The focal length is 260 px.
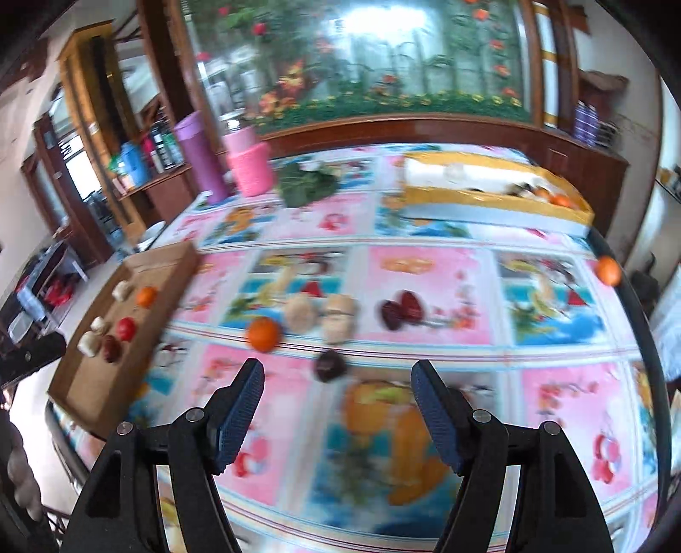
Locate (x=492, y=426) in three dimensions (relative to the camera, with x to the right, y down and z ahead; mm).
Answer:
(48, 41, 63)

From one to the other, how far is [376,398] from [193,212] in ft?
1.862

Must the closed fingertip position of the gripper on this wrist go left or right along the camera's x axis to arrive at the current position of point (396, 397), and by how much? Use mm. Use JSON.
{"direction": "right", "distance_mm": 43}

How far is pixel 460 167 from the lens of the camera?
14.71 inches

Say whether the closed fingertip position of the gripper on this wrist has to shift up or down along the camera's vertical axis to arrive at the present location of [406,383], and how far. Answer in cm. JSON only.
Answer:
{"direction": "down", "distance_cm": 3.1}

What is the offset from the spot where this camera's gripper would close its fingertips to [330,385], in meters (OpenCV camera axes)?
(-0.006, 0.035, 0.066)

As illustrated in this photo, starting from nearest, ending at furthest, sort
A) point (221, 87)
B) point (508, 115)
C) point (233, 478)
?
point (233, 478) → point (508, 115) → point (221, 87)

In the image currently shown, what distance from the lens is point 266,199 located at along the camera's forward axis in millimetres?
470

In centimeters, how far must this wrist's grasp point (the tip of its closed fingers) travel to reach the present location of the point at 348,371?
7.6

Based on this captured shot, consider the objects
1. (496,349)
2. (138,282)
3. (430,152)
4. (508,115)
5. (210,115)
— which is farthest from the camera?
(210,115)

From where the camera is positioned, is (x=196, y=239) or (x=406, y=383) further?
(x=196, y=239)

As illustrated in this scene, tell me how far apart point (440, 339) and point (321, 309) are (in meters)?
0.114

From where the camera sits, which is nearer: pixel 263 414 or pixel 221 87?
pixel 263 414

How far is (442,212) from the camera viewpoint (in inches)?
11.91

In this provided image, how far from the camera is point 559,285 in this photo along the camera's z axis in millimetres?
207

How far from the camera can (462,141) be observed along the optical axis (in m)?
0.985

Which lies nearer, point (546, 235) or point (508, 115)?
point (546, 235)

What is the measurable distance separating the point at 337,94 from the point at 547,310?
4.432 ft

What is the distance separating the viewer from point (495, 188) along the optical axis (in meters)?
0.359

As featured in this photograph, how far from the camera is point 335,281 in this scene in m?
0.273

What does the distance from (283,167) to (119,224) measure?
7.875 ft

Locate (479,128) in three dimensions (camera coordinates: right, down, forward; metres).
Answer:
(0.669, -0.774, 0.912)

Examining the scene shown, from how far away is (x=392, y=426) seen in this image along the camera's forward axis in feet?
0.533

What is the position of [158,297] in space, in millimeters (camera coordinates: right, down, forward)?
(-218, 5, 266)

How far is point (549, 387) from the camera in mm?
146

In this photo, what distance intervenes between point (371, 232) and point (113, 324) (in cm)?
41.9

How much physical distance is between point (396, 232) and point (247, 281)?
19.1cm
